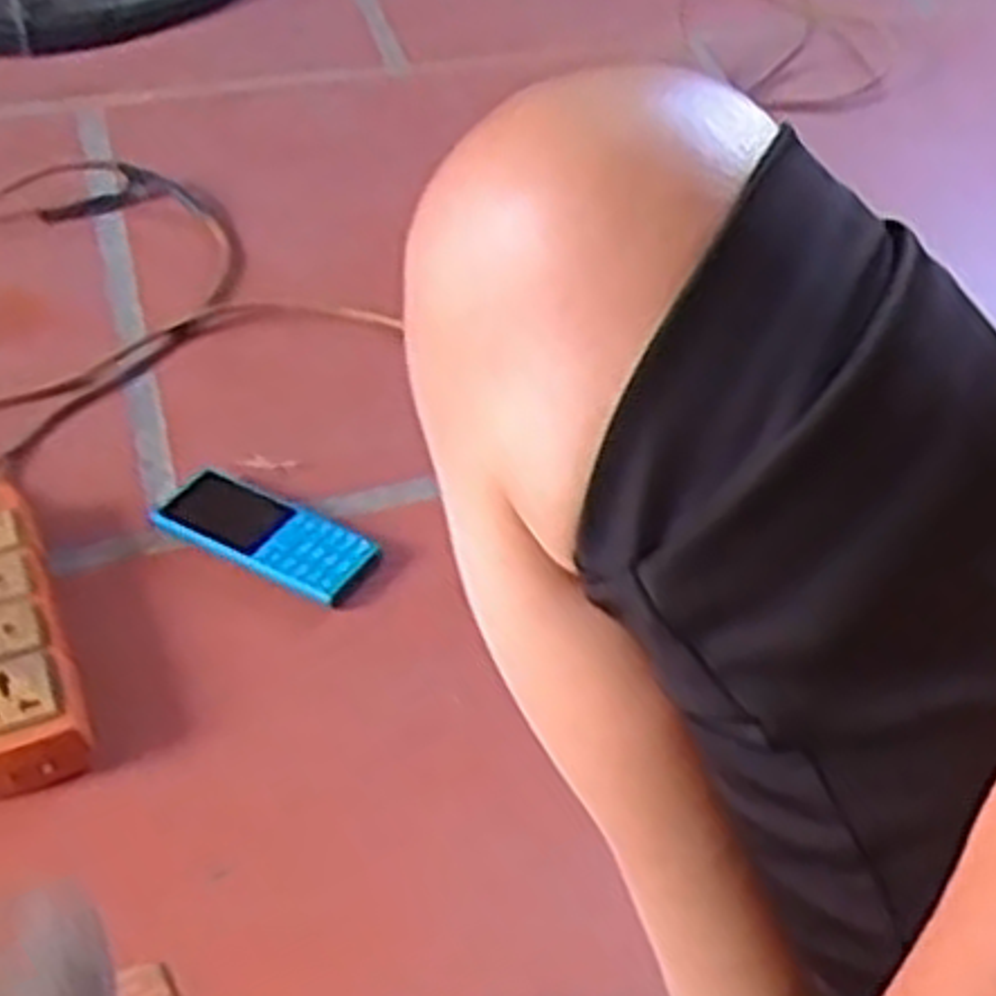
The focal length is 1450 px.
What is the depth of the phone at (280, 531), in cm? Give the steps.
Edge pixels: (174, 492), (364, 581)
Real size across the line of sight ≈ 12.0 cm
Size in pixels = √((364 - 174)² + (581 - 492)²) = 210 px
Depth = focal length · real size / size in pixels = 1450 · 12.0 / 210 = 82.9 cm
